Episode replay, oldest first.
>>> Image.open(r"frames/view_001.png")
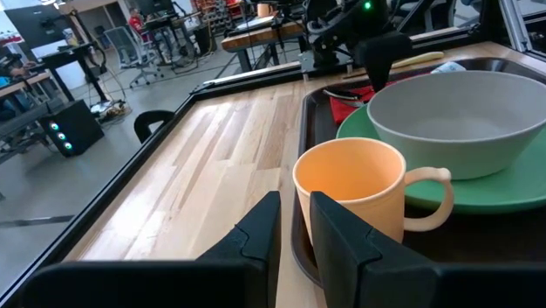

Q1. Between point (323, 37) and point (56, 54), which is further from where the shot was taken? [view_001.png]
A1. Point (56, 54) is deeper.

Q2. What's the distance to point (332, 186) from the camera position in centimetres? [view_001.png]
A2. Point (332, 186) sits about 26cm away.

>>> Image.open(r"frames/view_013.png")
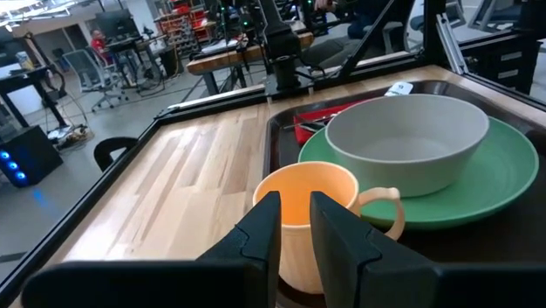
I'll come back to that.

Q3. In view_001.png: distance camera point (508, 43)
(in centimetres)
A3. Depth: 58cm.

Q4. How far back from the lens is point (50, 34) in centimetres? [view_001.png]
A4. Point (50, 34) sits about 341cm away.

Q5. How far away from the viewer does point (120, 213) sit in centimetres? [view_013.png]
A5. About 43cm from the camera.

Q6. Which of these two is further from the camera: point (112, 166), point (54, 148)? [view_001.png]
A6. Probably point (54, 148).

